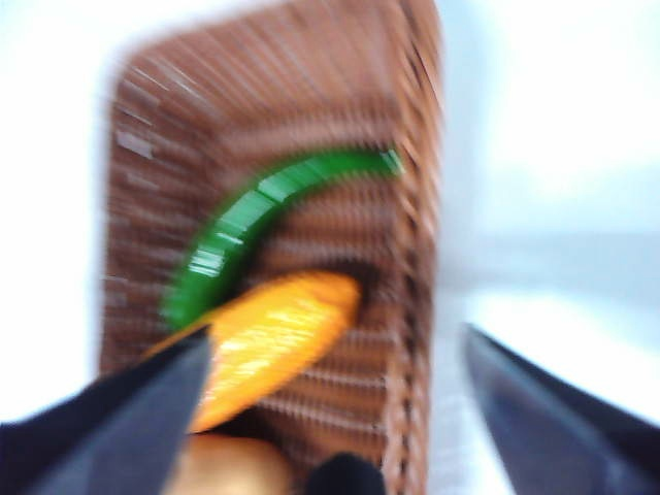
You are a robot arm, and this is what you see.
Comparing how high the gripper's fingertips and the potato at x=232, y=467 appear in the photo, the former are higher.
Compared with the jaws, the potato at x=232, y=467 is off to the left.
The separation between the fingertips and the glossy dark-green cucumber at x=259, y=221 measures 0.125 meters.
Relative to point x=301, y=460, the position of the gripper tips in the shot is higher.
